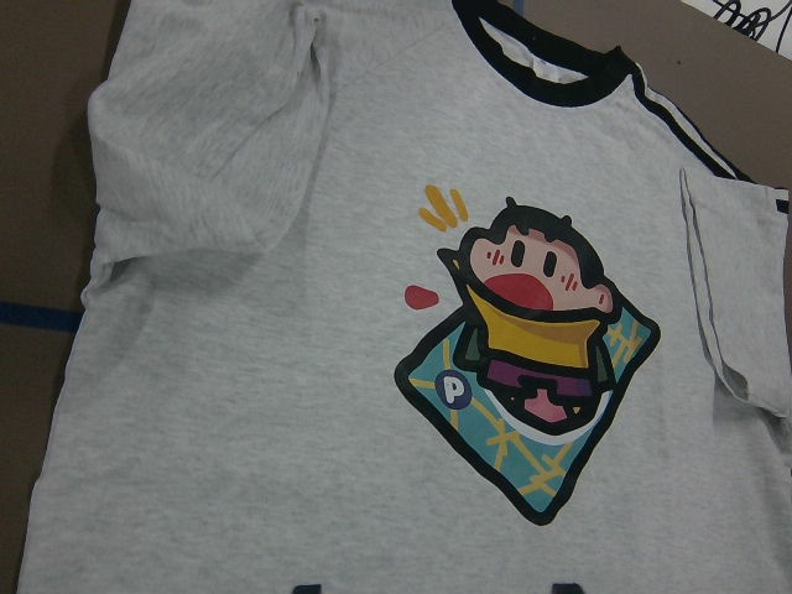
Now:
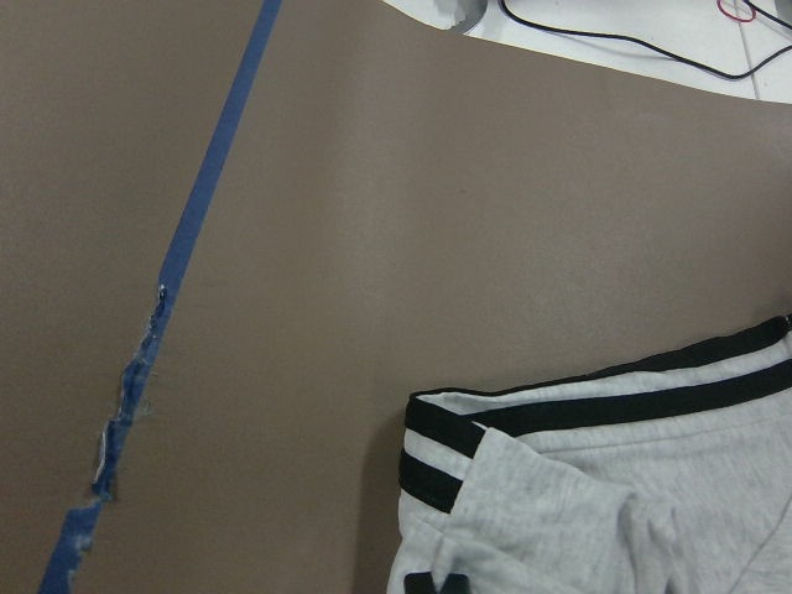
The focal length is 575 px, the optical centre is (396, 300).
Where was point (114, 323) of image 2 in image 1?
out of view
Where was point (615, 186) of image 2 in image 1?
out of view
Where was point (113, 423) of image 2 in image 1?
out of view
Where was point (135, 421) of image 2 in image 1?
out of view
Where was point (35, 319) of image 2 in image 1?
out of view
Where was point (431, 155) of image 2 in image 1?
out of view
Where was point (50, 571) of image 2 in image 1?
out of view
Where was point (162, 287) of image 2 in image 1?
out of view
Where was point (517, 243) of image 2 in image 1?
out of view
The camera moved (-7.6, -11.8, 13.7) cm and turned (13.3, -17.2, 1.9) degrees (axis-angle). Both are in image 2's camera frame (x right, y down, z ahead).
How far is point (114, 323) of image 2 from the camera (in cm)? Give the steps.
Match in image 1: out of view, so can't triangulate
Estimated depth ≈ 23.2 cm
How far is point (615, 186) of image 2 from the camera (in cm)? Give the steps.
Match in image 1: out of view, so can't triangulate
Estimated depth ≈ 30.8 cm
